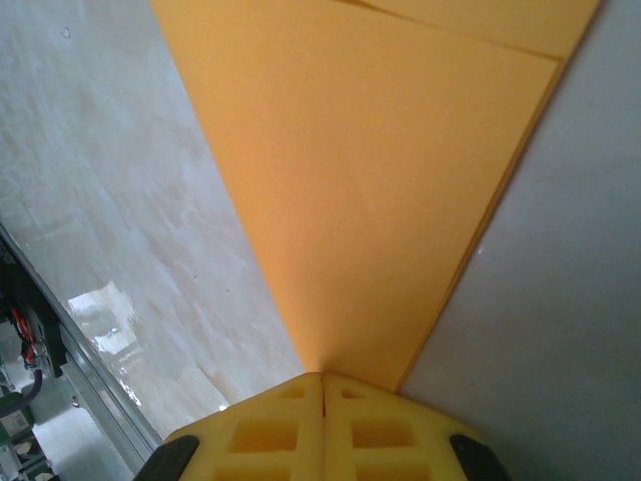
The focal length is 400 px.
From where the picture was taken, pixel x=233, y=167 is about 9 centimeters away.
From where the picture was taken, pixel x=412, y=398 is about 8 centimeters away.
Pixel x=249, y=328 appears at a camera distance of 11 centimeters.
